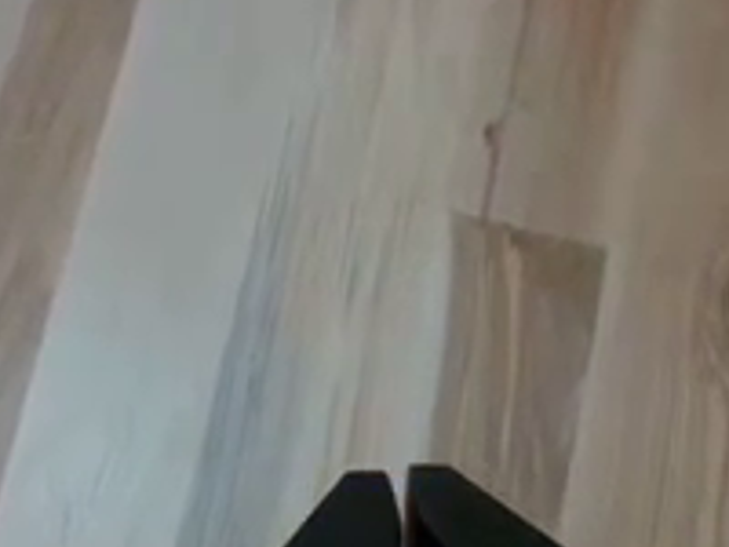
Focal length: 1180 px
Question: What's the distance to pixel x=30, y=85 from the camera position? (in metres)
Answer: 0.30

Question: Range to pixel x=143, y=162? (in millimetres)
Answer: 296

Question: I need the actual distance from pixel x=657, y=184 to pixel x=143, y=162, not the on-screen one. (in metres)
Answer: 0.13

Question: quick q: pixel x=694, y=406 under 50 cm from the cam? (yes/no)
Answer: Yes.

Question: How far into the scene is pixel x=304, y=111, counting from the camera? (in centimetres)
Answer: 30

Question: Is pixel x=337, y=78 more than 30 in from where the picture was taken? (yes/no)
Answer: No.

